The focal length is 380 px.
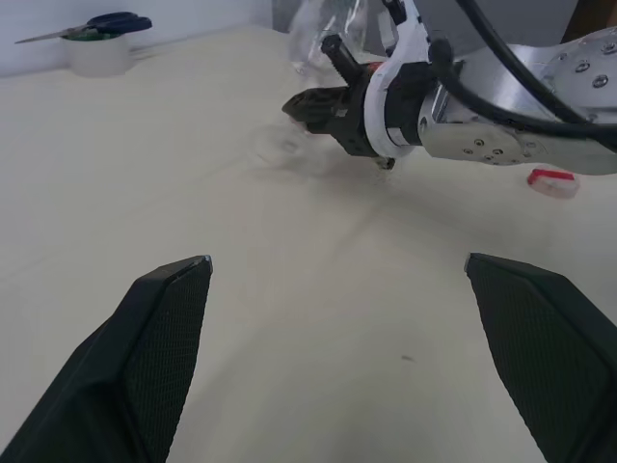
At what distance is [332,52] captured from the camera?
0.843 feet

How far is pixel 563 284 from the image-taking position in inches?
2.91

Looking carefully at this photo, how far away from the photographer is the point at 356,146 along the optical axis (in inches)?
10.79

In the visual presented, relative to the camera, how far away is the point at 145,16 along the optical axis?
1.921 feet

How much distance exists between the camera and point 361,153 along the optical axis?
0.924 feet

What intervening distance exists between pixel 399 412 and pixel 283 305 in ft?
0.288

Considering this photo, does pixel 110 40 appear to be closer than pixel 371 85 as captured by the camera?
No

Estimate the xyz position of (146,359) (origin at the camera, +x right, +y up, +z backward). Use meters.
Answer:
(-0.027, -0.021, -0.064)

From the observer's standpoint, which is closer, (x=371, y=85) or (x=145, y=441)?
(x=145, y=441)

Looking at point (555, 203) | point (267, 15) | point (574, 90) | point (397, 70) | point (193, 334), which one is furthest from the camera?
point (267, 15)

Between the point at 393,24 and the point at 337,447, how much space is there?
0.258 metres

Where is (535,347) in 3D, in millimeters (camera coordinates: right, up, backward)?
(44, -22, -72)

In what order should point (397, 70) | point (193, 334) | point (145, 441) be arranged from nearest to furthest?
point (145, 441) < point (193, 334) < point (397, 70)

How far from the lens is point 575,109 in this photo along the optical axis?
0.171 m

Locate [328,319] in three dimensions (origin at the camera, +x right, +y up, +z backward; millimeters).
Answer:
(12, -51, -225)

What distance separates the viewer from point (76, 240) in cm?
26.0

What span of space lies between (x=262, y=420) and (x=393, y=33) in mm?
252

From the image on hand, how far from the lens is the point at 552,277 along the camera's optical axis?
76mm

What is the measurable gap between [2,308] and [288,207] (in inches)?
7.64

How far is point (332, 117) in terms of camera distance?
276mm

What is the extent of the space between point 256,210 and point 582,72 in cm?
21.7

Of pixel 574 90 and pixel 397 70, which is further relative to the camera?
pixel 397 70
